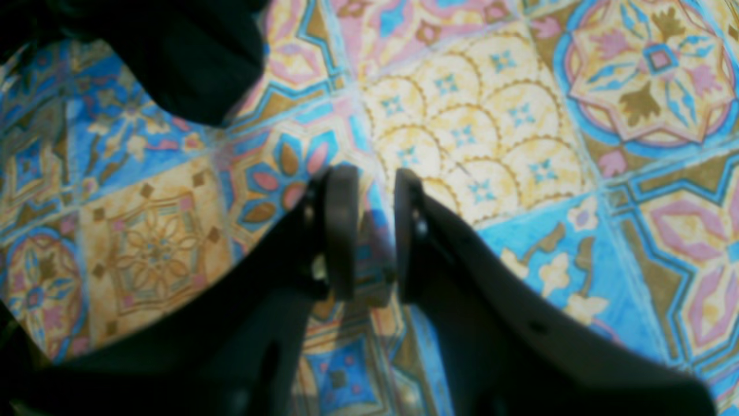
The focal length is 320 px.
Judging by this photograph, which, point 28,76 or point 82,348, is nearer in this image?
point 82,348

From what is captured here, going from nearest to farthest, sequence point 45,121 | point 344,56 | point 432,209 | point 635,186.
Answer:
1. point 432,209
2. point 635,186
3. point 344,56
4. point 45,121

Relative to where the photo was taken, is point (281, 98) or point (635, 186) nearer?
point (635, 186)

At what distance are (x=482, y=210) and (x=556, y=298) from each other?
0.048 meters

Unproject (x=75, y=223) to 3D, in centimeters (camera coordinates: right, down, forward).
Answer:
(-17.8, 0.9, 19.0)

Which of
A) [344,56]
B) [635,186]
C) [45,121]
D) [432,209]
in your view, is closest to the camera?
[432,209]

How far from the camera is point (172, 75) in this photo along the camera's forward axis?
0.170 meters

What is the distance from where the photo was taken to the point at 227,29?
6.66 inches

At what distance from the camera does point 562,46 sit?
0.149 m

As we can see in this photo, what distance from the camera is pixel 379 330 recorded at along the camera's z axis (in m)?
0.148

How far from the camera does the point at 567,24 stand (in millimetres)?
150

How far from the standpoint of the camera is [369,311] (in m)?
0.150

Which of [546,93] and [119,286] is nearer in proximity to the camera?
[546,93]

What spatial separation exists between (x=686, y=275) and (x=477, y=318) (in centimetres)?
12.4

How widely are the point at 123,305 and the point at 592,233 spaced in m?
0.242

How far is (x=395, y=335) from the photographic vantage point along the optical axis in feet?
0.480

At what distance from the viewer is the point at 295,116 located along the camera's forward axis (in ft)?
0.560

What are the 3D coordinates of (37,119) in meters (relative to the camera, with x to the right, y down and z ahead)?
(-0.221, -0.059, 0.207)

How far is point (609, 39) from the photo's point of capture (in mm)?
145

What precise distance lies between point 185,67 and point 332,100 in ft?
0.266

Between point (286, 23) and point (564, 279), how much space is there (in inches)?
7.61

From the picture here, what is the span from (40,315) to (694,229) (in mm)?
340

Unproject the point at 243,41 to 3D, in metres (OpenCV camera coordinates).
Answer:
(-0.069, -0.091, 0.172)
